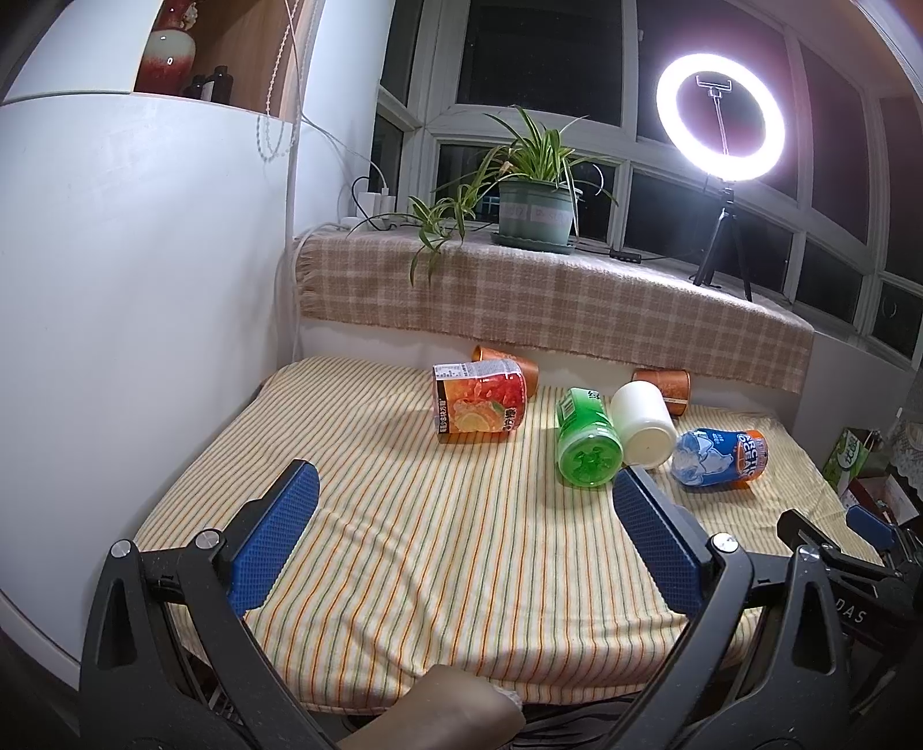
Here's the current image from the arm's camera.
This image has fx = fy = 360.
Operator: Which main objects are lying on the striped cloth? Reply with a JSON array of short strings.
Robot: ["container with a fruit-print label", "green bottle", "white container", "bottle with a blue and orange label", "copper-coloured cup", "copper-coloured cup"]
Operator: Is the breadth of the orange fruit-print cup near (480, 402) smaller than 20 cm?
Robot: Yep
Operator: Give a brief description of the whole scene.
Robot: A striped cloth covers a surface beside a windowed corner, with several containers and bottles lying on it. Behind it, a ledge draped in a checked cloth holds a potted plant and a lit ring light on a tripod. Black gripper parts with blue pads reach in from the bottom of the view.
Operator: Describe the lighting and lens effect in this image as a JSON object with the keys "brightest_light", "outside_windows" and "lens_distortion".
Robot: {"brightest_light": "ring light", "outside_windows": "dark", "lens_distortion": "wide-angle, with curved edges"}
